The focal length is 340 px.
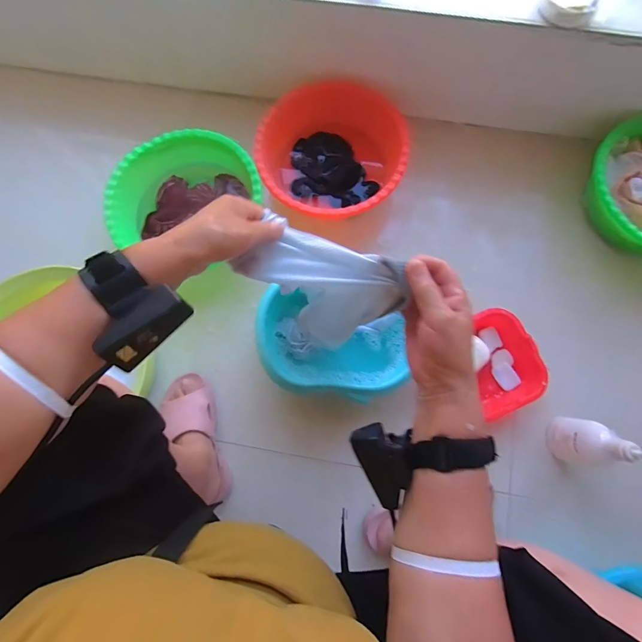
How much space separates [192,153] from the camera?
735 millimetres

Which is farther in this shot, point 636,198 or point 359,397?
point 636,198

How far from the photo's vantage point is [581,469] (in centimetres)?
63.8

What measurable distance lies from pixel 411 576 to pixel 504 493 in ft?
1.573

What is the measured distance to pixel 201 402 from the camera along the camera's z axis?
647 millimetres

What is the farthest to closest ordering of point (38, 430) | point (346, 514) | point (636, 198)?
1. point (636, 198)
2. point (346, 514)
3. point (38, 430)

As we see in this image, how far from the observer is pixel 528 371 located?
0.658 meters

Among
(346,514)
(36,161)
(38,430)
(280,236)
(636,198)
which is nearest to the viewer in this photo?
(38,430)

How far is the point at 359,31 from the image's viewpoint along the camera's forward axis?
0.849 m

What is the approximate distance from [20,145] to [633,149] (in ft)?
5.243

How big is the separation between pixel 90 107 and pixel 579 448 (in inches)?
58.20

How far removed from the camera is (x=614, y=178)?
0.715 metres

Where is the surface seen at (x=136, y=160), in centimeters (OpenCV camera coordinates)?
(-37.9, -32.9, 70.0)

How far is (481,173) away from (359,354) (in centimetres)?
77.1

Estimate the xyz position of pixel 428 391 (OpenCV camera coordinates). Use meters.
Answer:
(0.097, 0.063, 0.307)

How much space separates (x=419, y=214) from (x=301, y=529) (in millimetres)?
1122

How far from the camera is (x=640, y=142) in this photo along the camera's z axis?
2.394 feet

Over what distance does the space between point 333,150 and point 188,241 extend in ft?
1.914

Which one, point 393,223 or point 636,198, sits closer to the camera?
point 636,198

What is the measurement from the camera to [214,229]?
0.301 metres

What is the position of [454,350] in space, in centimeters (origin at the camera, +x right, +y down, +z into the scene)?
(11.3, 2.5, 28.8)

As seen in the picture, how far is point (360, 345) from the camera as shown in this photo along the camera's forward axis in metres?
0.657

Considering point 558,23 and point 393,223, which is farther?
point 393,223
